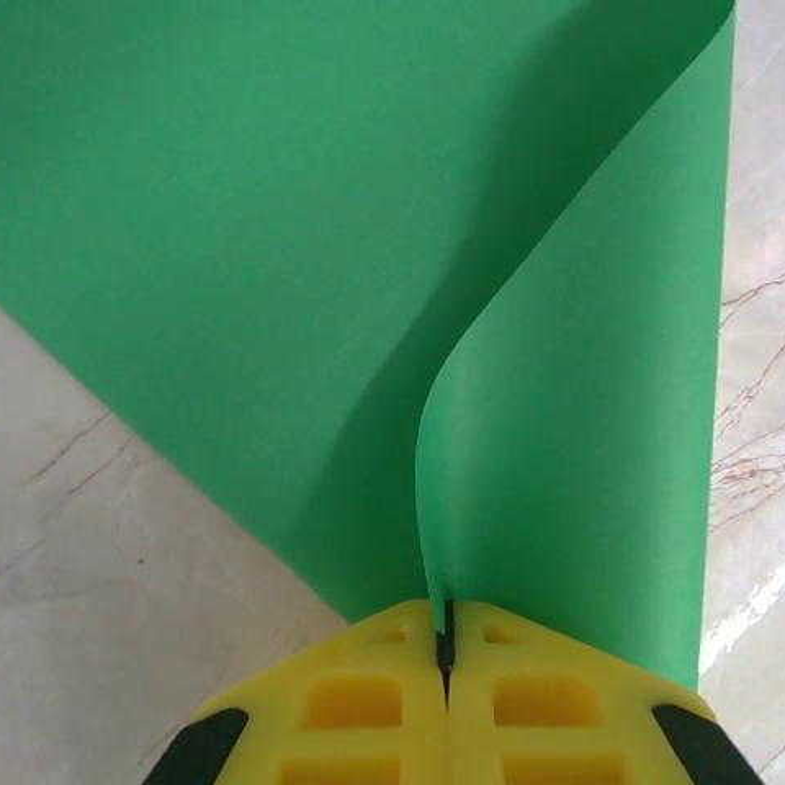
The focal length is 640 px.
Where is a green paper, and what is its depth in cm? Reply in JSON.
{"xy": [293, 224], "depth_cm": 8.1}
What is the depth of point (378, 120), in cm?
8.2
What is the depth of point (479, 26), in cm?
8.4
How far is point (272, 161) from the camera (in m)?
0.08
